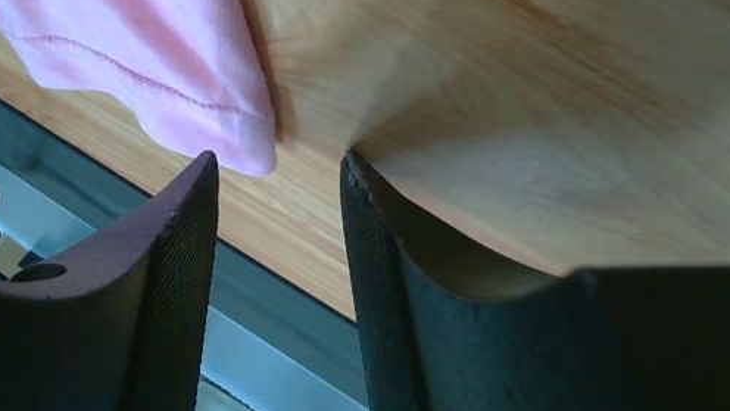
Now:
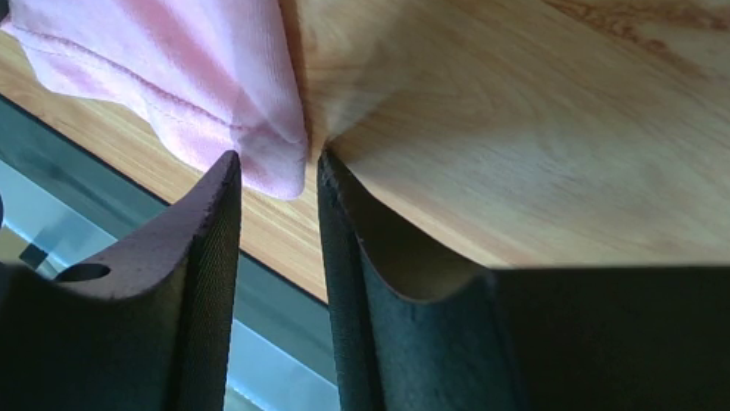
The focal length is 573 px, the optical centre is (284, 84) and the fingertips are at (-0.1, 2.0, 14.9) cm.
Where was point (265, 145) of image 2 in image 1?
[235, 122]
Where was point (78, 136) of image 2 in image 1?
[65, 131]
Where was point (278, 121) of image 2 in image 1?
[245, 96]
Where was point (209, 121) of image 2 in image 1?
[182, 101]
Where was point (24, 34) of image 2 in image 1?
[6, 27]
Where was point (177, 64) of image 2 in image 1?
[148, 45]
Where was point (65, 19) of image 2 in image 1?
[48, 12]
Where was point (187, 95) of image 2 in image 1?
[160, 76]
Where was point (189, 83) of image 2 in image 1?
[160, 63]
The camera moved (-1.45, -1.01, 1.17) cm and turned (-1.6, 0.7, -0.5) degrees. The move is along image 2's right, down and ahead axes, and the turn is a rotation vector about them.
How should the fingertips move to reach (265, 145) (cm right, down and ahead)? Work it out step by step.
Same point in image 1: (235, 122)
Lens distortion: small
Without the rotation = (235, 122) rotated by (1.6, -0.7, 0.5) degrees = (228, 106)
Parallax in y = 106 - 145 = -39 px
Pixels from centre = 106 - 84 = 22 px
Depth = (focal length * move down - pixels from centre * move ahead) / parallax = (573 * (-1.01) - 22 * 1.17) / (-39) = (-578.73 - 25.74) / (-39) = -604.47 / (-39) = 15.5 cm
Right of the camera = (x - centre x) * depth / focal length = (265 - 284) * 15.5 / 573 = -0.5 cm
Down from the camera = (y - centre y) * depth / focal length = (145 - 84) * 15.5 / 573 = 1.7 cm
Offset = (right, down, depth) - fingertips = (-0.5, 1.7, 15.5) - (-0.1, 2.0, 14.9) = (-0.4, -0.3, 0.6) cm
Would closing now pinch that exact spot? maybe
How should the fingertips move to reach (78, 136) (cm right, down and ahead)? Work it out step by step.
Same point in image 1: (65, 131)
Lens distortion: small
Without the rotation = (65, 131) rotated by (1.6, -0.7, 0.5) degrees = (57, 113)
Parallax in y = 113 - 136 = -23 px
Pixels from centre = 113 - 84 = 29 px
Depth = (focal length * move down - pixels from centre * move ahead) / parallax = (573 * (-1.01) - 29 * 1.17) / (-23) = (-578.73 - 33.93) / (-23) = -612.66 / (-23) = 26.6 cm
Right of the camera = (x - centre x) * depth / focal length = (78 - 284) * 26.6 / 573 = -9.6 cm
Down from the camera = (y - centre y) * depth / focal length = (136 - 84) * 26.6 / 573 = 2.4 cm
Offset = (right, down, depth) - fingertips = (-9.6, 2.4, 26.6) - (-0.1, 2.0, 14.9) = (-9.5, 0.4, 11.7) cm
Would closing now pinch that exact spot? no
